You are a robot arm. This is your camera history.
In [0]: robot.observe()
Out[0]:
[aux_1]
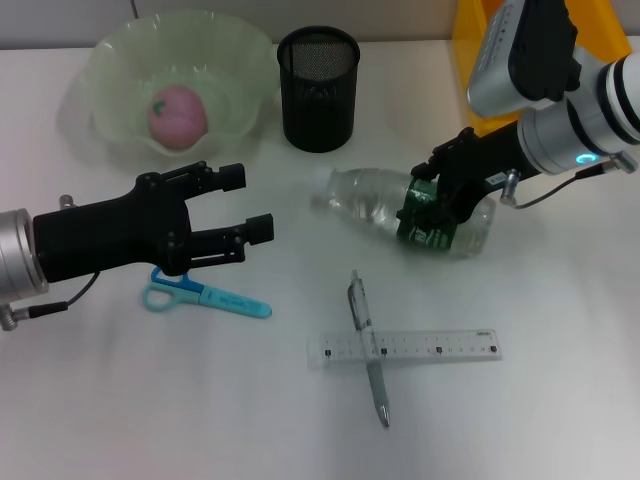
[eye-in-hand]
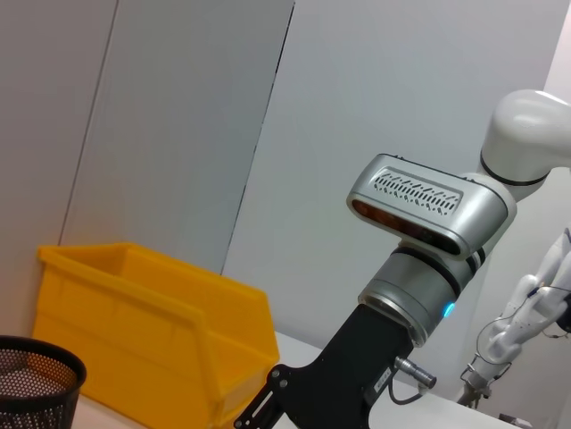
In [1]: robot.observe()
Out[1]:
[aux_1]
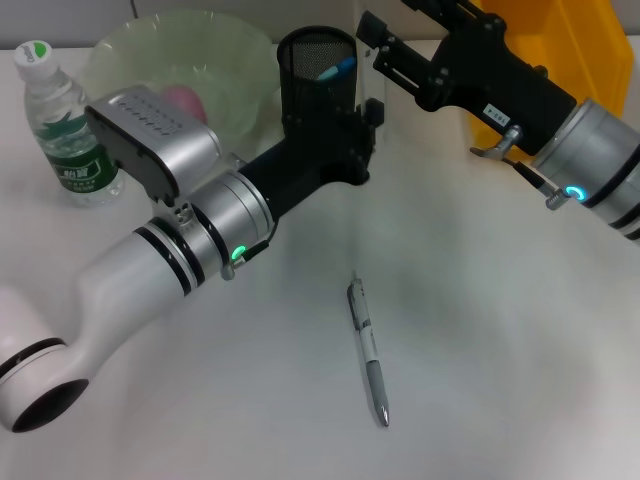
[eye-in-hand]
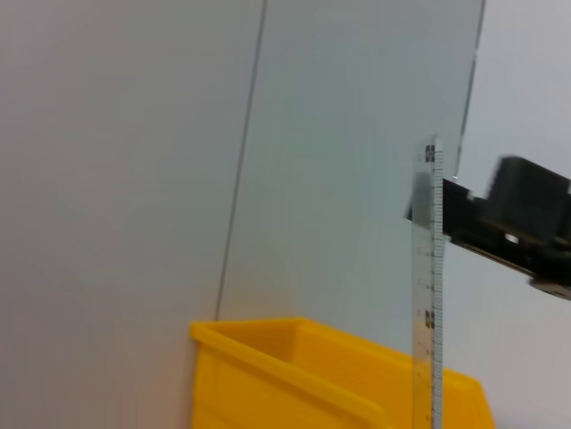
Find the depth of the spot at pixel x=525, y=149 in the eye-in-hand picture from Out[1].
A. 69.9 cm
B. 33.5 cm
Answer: A
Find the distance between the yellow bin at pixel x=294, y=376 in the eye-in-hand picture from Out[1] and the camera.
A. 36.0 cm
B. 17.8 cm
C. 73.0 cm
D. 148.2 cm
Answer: A
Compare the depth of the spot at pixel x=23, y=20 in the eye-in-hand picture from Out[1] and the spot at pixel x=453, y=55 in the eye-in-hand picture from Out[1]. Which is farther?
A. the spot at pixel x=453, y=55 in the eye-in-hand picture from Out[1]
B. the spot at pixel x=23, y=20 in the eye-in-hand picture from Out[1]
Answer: A
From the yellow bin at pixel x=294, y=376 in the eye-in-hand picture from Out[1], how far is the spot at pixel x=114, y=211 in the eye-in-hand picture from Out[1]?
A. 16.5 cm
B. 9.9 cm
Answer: A
